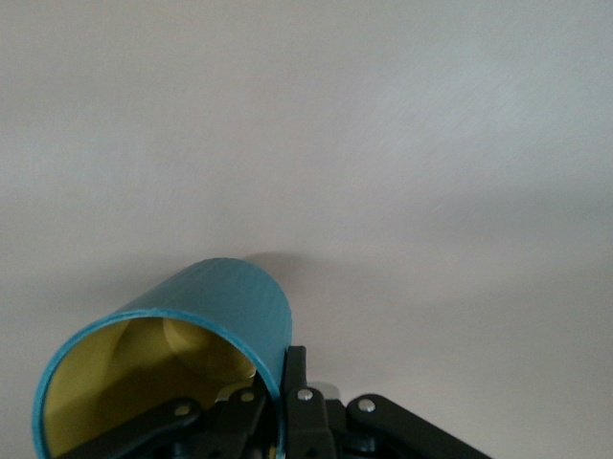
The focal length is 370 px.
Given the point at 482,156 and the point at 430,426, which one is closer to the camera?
the point at 430,426

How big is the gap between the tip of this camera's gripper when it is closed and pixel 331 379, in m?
0.09

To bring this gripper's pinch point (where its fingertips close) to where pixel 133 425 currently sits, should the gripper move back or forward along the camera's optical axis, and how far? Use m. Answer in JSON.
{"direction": "back", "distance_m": 0.061}

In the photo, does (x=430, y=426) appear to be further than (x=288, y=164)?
No

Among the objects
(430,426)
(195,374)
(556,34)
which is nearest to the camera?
(430,426)

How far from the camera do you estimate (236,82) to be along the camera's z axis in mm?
227

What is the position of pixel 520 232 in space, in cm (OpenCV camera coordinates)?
(13.5, 0.1, 23.5)

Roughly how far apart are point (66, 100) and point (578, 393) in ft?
1.25

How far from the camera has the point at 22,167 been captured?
9.09 inches

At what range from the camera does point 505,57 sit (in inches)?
8.85

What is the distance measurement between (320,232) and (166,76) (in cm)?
13.5

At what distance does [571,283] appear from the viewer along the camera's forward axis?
0.779 ft

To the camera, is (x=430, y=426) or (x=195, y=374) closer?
(x=430, y=426)

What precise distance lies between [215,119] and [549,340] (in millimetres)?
259

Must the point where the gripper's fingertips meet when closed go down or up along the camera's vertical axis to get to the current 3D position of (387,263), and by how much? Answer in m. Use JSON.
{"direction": "up", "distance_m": 0.039}

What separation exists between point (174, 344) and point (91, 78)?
0.17 m

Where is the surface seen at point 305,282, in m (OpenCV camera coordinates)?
(-0.002, 0.033, 0.238)

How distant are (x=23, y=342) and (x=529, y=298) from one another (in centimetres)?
33.2

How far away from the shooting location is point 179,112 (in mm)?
228

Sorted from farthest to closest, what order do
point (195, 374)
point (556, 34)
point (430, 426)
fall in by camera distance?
1. point (556, 34)
2. point (195, 374)
3. point (430, 426)

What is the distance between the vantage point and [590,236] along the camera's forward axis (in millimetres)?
235

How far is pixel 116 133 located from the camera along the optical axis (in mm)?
229

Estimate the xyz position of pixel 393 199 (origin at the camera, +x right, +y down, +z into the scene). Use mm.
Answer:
(53, -20, 233)

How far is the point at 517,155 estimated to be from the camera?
230 mm

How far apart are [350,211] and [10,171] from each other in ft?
0.71

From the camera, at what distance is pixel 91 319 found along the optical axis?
0.24m

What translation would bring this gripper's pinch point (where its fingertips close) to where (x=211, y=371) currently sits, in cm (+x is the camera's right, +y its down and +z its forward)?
(-4.3, 1.7, 3.8)
